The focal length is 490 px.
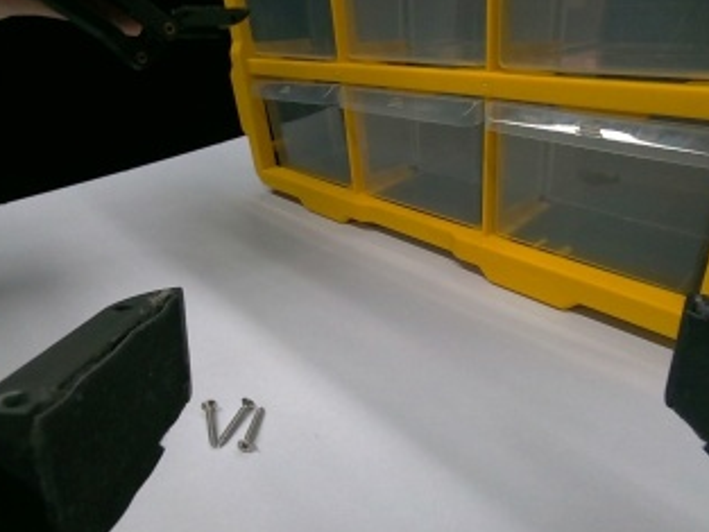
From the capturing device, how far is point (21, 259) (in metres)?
0.414

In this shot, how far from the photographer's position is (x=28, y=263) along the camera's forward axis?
0.403m

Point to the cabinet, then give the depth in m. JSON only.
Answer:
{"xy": [533, 268], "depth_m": 0.267}

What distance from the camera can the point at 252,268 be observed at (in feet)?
1.161

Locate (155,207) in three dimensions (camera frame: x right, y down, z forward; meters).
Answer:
(-0.192, -0.057, 0.485)

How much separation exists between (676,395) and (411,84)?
24.3 cm

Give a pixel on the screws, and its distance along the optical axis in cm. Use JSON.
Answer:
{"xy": [232, 424], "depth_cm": 22.4}

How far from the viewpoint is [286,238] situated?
38.9cm

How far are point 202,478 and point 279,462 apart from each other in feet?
0.103

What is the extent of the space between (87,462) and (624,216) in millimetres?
241

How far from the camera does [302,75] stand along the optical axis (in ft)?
1.205

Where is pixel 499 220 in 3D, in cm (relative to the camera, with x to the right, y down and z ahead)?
(8.7, -2.7, 29.1)

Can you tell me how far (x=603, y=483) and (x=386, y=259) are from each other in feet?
0.650

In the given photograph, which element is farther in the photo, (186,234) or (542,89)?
(186,234)

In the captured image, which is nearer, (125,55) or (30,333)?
(125,55)

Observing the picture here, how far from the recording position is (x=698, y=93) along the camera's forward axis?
181mm

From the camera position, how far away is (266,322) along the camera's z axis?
0.292 meters

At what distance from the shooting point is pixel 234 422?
0.737 ft

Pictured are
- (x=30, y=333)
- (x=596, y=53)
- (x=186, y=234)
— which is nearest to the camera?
(x=596, y=53)
